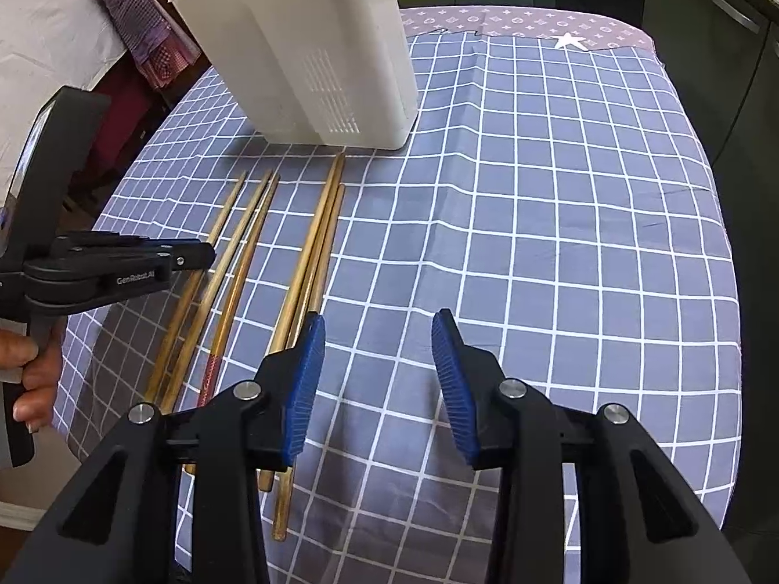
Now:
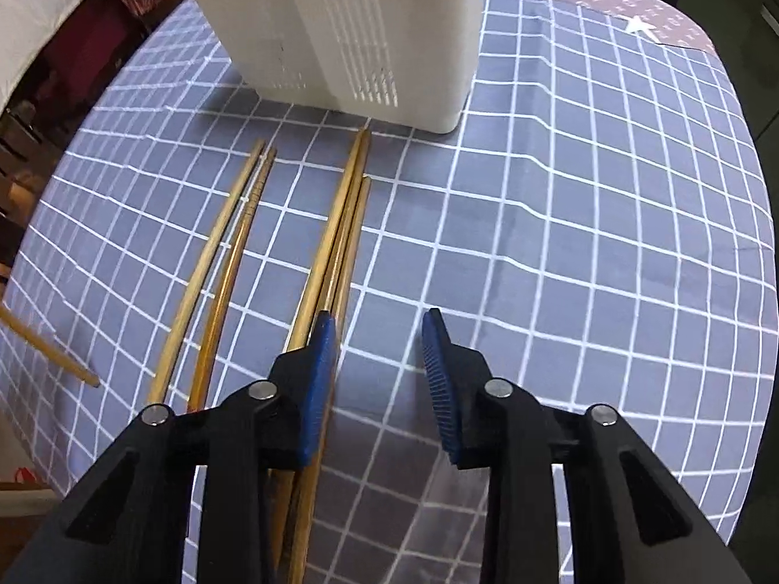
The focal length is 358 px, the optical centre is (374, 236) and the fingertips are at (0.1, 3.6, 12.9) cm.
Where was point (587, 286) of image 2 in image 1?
[510, 235]
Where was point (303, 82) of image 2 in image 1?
[295, 126]
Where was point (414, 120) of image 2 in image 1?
[374, 142]
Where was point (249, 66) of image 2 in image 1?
[259, 120]
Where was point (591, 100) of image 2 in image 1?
[515, 107]
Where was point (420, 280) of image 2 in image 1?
[378, 246]
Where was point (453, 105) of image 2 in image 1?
[394, 125]
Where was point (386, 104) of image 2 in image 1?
[351, 132]
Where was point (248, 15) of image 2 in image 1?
[254, 82]
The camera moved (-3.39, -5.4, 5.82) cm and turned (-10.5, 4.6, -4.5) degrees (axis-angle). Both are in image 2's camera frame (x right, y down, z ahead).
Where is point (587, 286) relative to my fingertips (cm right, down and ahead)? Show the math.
Match in image 1: (510, 235)
Lens distortion: too large to triangulate
Depth by eye ≈ 14.2 cm
Right of the camera ≈ 9.8 cm
Down from the camera ≈ 2.3 cm
From the fingertips = (right, down, depth) - fingertips = (9.8, 2.3, 14.2) - (0.1, 3.6, 12.9) = (9.7, -1.3, 1.3) cm
Between the fingers? no
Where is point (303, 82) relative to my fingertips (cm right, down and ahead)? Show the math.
Match in image 1: (295, 126)
Lens distortion: small
With the camera's turn undone = (295, 126) rotated by (10.5, -4.6, 4.5) degrees = (269, 38)
Disparity in y = 38 - 82 = -44 px
Pixels from centre = 38 - 236 = -198 px
Depth = (focal length · move down - pixels from centre · move ahead) / disparity = (358 · (-5.4) - (-198) · 5.82) / (-44) = (-1933.2 - (-1152.36)) / (-44) = -780.84 / (-44) = 17.7 cm
Right of the camera ≈ -3.8 cm
Down from the camera ≈ -8.3 cm
From the fingertips = (right, down, depth) - fingertips = (-3.8, -8.3, 17.7) - (0.1, 3.6, 12.9) = (-3.9, -11.9, 4.8) cm
Between the fingers? no
